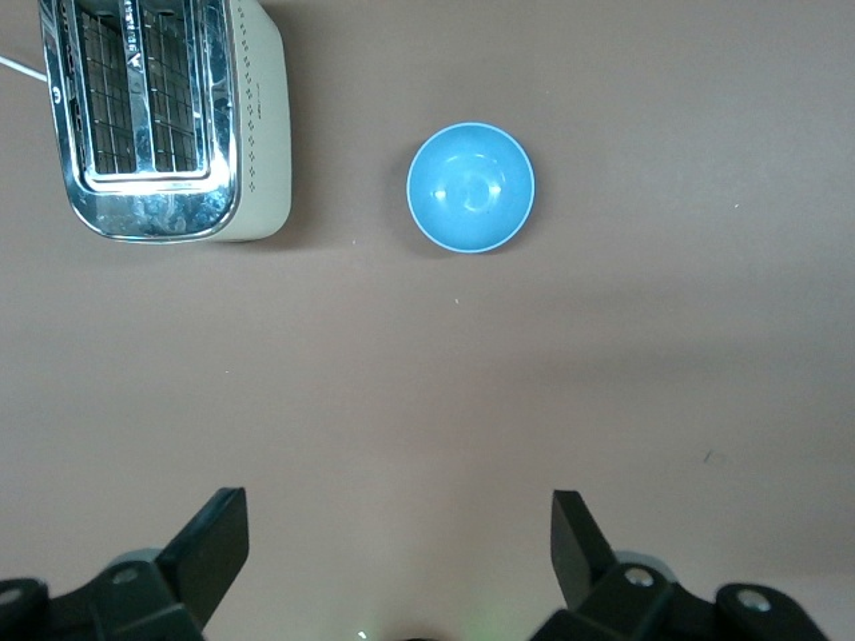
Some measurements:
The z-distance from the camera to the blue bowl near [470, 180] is 58 cm.
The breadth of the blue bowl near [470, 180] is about 14 cm.
